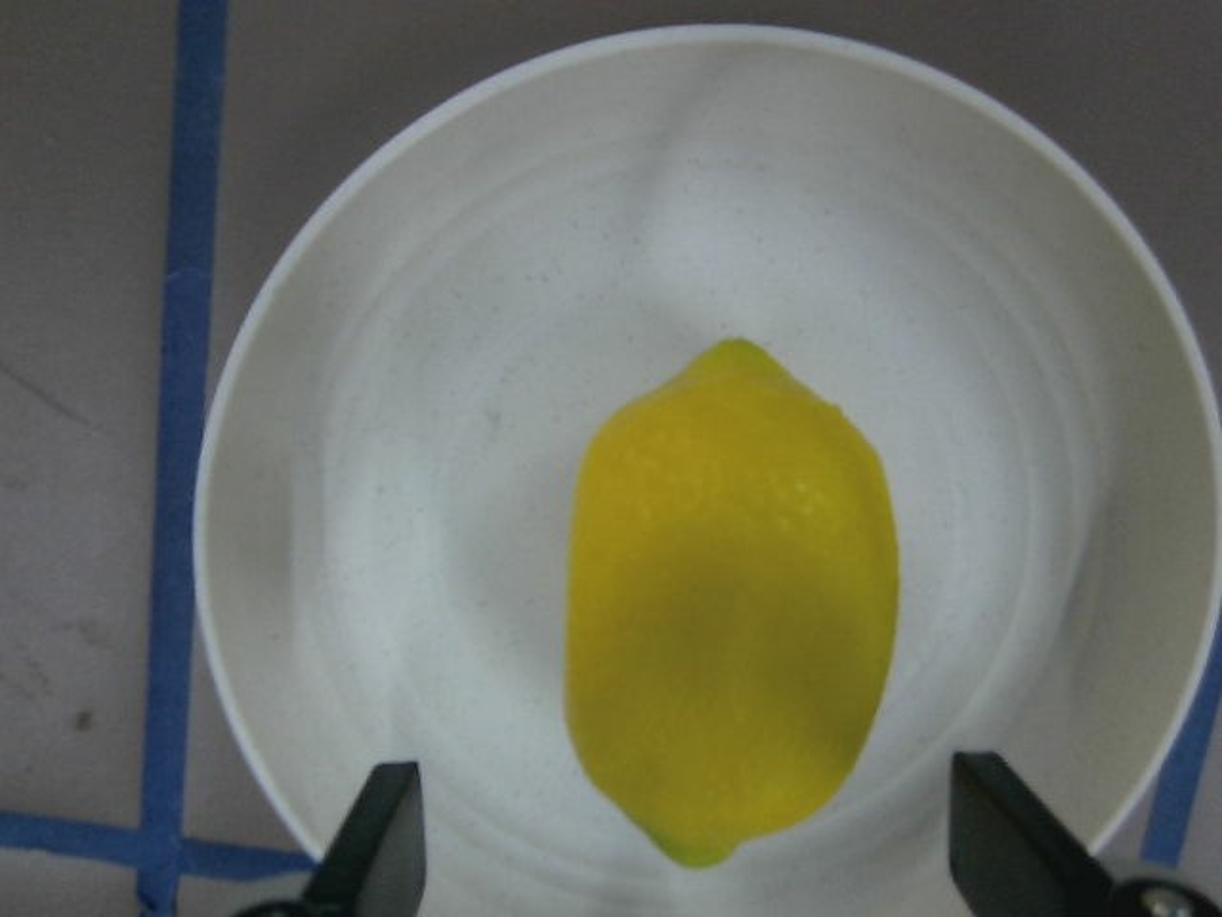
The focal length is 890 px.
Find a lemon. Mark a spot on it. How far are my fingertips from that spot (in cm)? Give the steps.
Where the fingertips would meet: pixel (680, 778), depth ≈ 16.0 cm
Lemon: pixel (736, 554), depth ≈ 13.8 cm
Forward = object depth - fingertip depth = 13.8 - 16.0 = -2.2 cm
Right of the fingertips ≈ 0.7 cm
Down from the fingertips ≈ -4.3 cm
Total distance = sqrt(forward^2 + right^2 + down^2) = sqrt((-2.2)^2 + 0.7^2 + (-4.3)^2) = 4.9 cm
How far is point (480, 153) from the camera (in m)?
0.167
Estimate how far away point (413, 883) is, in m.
0.140
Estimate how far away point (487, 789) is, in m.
0.202
